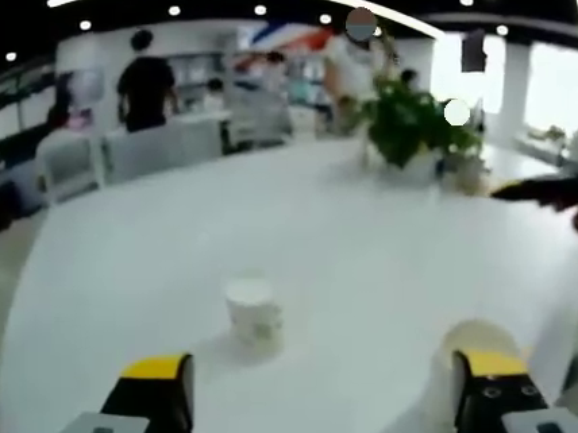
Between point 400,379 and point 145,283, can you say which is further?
point 145,283

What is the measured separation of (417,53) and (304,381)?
6.224 meters

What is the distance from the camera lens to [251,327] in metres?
0.272

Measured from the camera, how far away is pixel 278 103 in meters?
2.416

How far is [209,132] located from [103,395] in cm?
103.1

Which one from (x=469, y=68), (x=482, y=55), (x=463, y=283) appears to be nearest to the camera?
(x=463, y=283)

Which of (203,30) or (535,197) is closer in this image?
(535,197)

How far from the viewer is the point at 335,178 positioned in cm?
84.4

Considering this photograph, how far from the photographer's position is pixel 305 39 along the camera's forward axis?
489.0cm

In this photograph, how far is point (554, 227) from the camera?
53.4cm

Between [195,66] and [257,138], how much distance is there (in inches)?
111.20

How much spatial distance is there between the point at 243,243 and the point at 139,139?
740mm

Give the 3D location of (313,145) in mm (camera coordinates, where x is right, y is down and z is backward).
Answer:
(113, -334, -1310)

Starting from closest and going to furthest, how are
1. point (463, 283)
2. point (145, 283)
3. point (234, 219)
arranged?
1. point (463, 283)
2. point (145, 283)
3. point (234, 219)

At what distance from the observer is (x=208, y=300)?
0.388m

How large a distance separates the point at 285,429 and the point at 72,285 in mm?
450

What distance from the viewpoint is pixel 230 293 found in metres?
0.281

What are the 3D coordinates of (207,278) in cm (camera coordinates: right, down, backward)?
(-13.0, 9.6, -43.3)

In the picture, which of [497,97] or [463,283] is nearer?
[463,283]

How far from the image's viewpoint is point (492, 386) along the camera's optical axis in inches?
2.36

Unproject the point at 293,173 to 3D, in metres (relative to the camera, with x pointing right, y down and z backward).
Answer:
(0.014, -0.137, -0.906)

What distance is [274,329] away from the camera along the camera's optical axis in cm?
28.3

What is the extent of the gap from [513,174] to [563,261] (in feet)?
2.455
